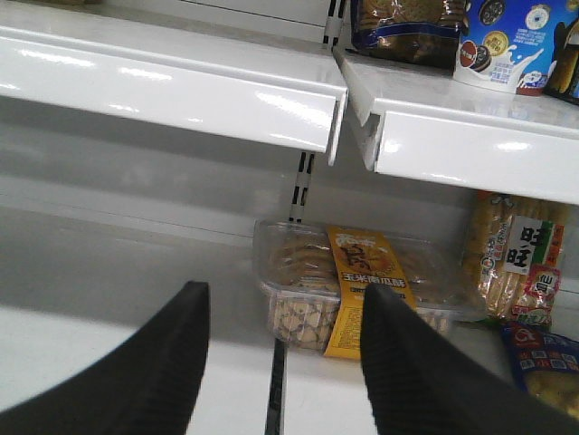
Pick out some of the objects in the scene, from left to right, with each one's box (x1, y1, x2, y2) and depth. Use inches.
clear plastic food container: [253, 221, 485, 351]; 18.6 in
clear plastic snack package: [351, 0, 464, 69]; 16.8 in
blue cookie canister: [453, 0, 579, 96]; 12.3 in
clear plastic snack package: [462, 191, 570, 326]; 21.7 in
clear plastic snack package: [502, 322, 579, 420]; 18.5 in

